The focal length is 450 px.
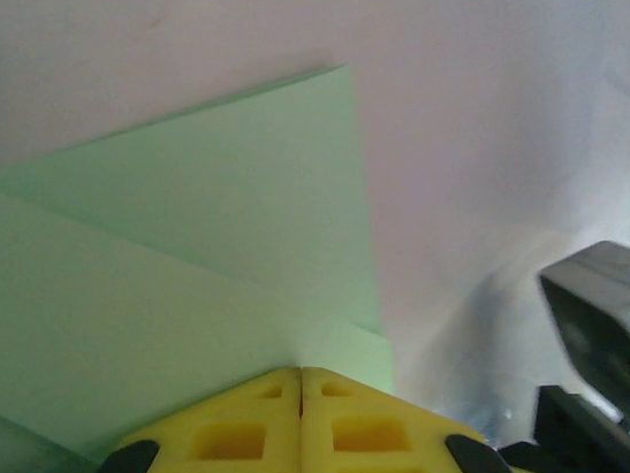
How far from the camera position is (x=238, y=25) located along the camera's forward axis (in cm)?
7.0

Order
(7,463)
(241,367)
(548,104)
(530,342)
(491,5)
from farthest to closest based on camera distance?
(530,342) > (548,104) > (491,5) > (241,367) > (7,463)

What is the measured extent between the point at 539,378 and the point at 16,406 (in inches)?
9.11

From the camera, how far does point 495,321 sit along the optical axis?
0.566 ft

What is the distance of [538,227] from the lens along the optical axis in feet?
0.601

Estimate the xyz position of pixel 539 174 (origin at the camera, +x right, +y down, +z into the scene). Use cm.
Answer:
(8.4, -2.3, 17.2)

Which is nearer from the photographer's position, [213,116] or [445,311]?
[213,116]

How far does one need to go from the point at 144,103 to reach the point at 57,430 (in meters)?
0.047

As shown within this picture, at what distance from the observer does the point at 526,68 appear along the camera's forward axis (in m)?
0.147

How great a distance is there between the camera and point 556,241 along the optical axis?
7.97 inches

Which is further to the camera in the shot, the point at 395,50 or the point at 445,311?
the point at 445,311

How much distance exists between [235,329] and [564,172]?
0.170 metres

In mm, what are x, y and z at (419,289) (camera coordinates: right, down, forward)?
(29, 15, 128)

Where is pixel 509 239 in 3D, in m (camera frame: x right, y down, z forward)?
(0.070, 0.001, 0.165)

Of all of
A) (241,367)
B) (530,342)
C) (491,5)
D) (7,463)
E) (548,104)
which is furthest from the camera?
(530,342)

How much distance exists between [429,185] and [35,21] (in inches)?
3.70

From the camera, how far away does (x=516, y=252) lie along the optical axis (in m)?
0.172

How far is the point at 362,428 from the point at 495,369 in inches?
5.09

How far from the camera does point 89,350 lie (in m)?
0.061

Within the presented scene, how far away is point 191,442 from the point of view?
6.5 centimetres

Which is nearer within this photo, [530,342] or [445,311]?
[445,311]

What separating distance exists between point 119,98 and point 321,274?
51 mm

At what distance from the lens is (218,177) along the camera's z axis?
71mm
